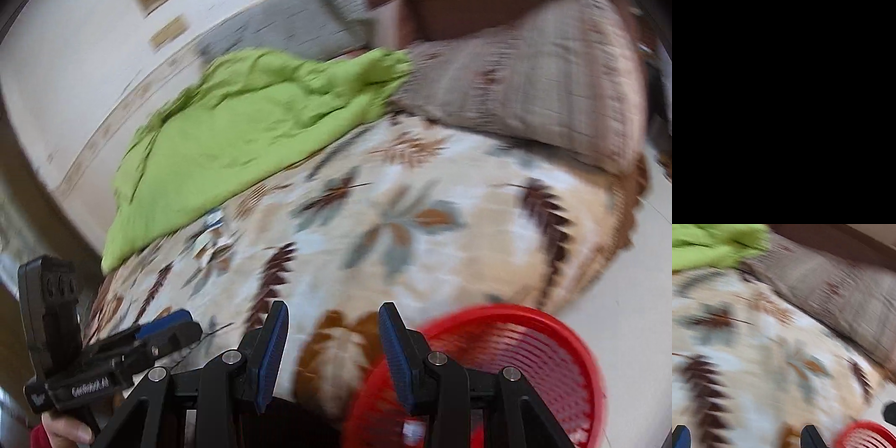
Depth to pixel x=891, y=238, please. A rough figure will do. Say it as you would aloud. Answer: Twenty-four inches.
What distance separates pixel x=778, y=415 from the camera? A rough figure will do. Say it as you would aloud. Answer: Ten inches.
What depth would a depth sensor at the camera report for pixel x=761, y=265? A rough figure will do. Say it as you would aloud. Answer: Twenty-six inches.
For this image, determine the depth of pixel x=831, y=263. A rough figure will do. Say it as you would aloud. Answer: Twenty-nine inches.
Would you say pixel x=757, y=255 or pixel x=825, y=351 is farther from the camera? Answer: Pixel x=757, y=255.
